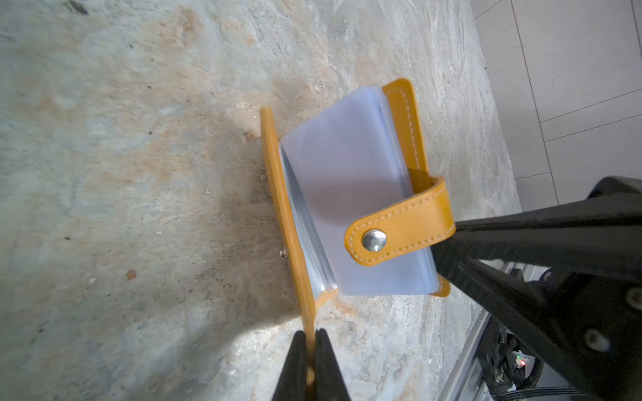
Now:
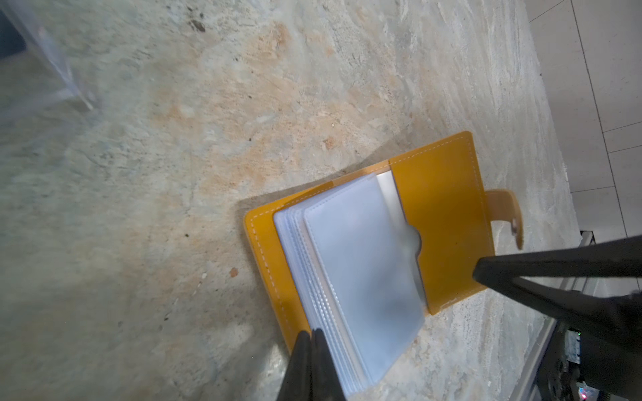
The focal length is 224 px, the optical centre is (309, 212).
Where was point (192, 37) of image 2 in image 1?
[70, 20]
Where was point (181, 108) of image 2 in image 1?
[57, 99]
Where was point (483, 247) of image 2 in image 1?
hidden
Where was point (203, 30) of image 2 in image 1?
[84, 12]
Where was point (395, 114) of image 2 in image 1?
[328, 106]
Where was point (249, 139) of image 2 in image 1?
[148, 133]
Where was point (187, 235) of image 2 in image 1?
[67, 238]
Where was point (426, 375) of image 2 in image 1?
[363, 359]
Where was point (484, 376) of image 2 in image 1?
[424, 355]
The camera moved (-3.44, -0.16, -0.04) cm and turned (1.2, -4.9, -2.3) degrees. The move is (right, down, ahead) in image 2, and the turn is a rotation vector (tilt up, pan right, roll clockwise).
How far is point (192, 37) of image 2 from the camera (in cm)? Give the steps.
In image 1: (70, 20)
Lens distortion: small, but non-square pixels can throw off triangulation
Depth ≈ 10.4 cm
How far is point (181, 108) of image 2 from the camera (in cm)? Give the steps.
In image 1: (57, 99)
Lens distortion: small
With the camera's turn undone = (57, 99) rotated by (-1.2, 4.9, 2.3) degrees = (103, 105)
Parallax in x = 103 - 181 = -78 px
Pixels from centre = 103 - 309 = -206 px
Depth = (focal length · move right - pixels from centre · move ahead) / parallax = (224 · (-3.44) - (-206) · (-0.04)) / (-78) = (-770.56 - 8.24) / (-78) = -778.8 / (-78) = 10.0 cm
